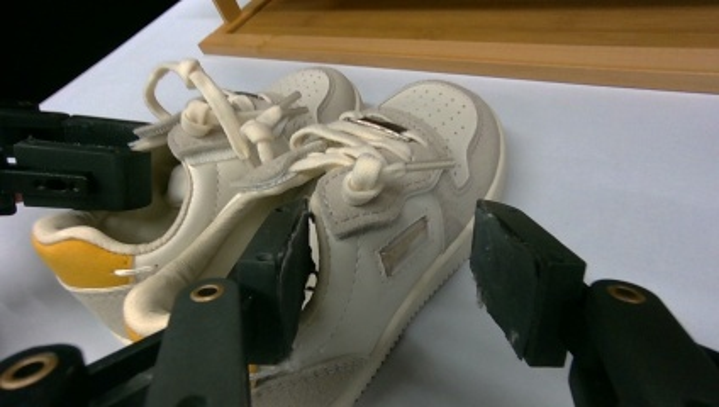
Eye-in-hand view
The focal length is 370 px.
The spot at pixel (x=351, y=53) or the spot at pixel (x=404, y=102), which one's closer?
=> the spot at pixel (x=404, y=102)
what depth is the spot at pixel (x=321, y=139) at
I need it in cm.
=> about 13 cm
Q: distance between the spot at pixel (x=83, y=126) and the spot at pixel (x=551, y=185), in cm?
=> about 21 cm
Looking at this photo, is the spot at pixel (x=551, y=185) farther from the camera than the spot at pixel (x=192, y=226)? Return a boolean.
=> true
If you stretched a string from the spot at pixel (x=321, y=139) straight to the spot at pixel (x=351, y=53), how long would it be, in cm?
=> about 15 cm
